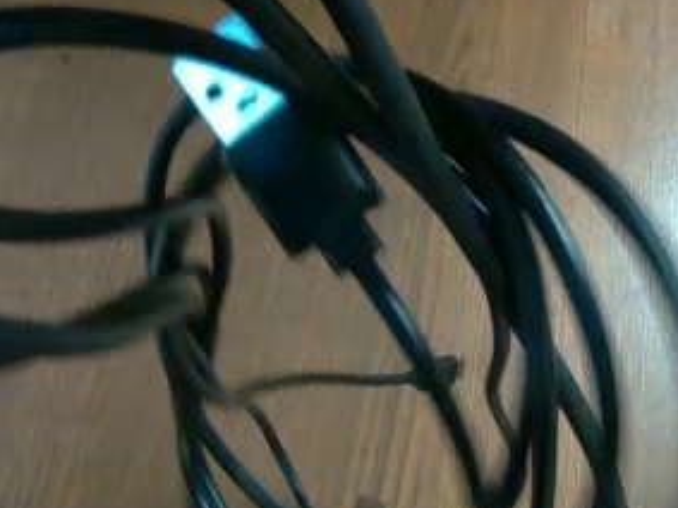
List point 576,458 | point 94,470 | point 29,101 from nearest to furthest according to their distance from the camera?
point 576,458 → point 94,470 → point 29,101

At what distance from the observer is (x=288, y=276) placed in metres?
0.46

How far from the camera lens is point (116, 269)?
479 mm

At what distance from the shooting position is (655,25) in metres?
0.50

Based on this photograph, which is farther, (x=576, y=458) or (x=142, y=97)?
(x=142, y=97)

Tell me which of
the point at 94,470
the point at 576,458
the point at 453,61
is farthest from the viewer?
the point at 453,61

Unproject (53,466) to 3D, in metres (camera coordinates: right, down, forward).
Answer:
(-0.144, 0.110, 0.433)

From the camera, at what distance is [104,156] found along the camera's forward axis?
51.6 cm

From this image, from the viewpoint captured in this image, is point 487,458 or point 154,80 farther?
point 154,80

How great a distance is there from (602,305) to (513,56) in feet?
0.60

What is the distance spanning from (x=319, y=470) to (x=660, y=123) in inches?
11.50

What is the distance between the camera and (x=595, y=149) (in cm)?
46.4

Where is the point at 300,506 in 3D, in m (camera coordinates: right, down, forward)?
(-0.018, 0.127, 0.397)

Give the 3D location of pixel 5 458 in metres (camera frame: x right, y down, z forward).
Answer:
(-0.169, 0.107, 0.439)

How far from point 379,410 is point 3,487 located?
0.640 ft

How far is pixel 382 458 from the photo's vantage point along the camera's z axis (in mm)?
404

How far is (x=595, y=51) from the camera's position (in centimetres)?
49.6

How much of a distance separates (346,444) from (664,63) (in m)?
0.32

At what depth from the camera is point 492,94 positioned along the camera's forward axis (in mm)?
493

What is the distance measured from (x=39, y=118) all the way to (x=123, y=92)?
0.05 meters

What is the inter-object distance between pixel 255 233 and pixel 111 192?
0.09 meters

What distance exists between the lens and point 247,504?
405 millimetres

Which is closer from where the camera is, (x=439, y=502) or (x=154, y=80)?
(x=439, y=502)
